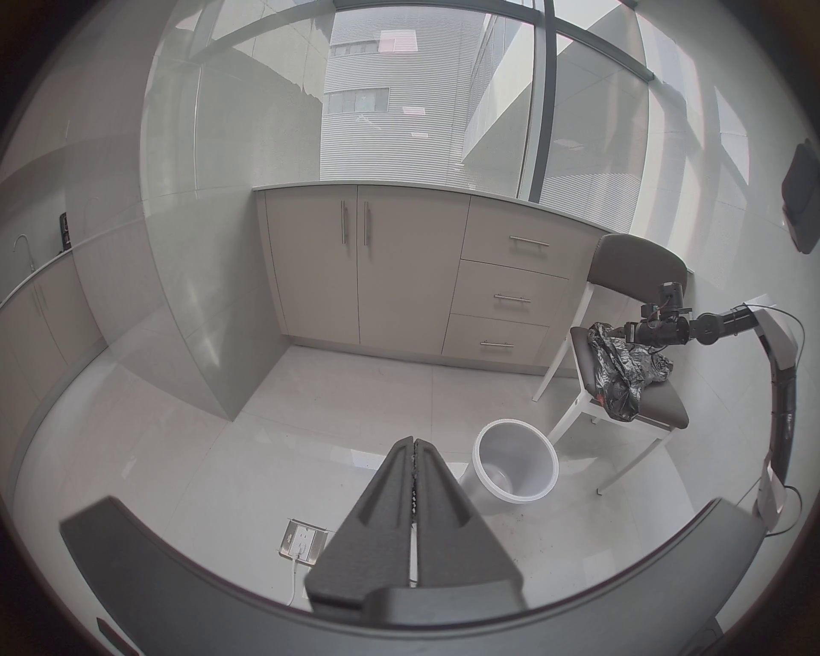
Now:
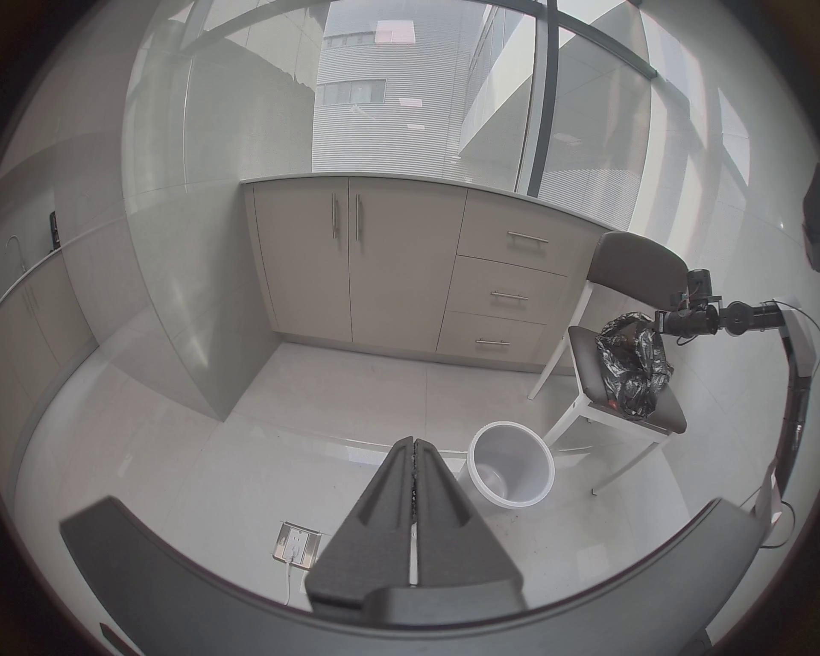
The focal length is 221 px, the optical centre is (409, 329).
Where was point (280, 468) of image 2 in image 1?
[288, 466]
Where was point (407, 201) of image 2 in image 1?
[413, 208]
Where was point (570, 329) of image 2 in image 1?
[572, 331]
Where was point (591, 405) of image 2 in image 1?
[593, 401]
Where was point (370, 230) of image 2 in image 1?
[377, 236]
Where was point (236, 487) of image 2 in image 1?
[244, 484]
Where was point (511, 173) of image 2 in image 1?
[513, 179]
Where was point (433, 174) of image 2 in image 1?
[437, 182]
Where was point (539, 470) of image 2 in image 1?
[544, 466]
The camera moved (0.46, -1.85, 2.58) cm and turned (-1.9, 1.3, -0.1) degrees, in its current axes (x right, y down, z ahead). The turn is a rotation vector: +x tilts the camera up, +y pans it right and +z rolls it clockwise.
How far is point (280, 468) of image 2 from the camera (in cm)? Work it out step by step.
Match in image 1: (288, 466)
Lens distortion: too large to triangulate
Estimated depth ≈ 58.2 cm
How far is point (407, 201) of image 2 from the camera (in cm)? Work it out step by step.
Match in image 1: (413, 208)
Lens distortion: too large to triangulate
Estimated depth ≈ 63.2 cm
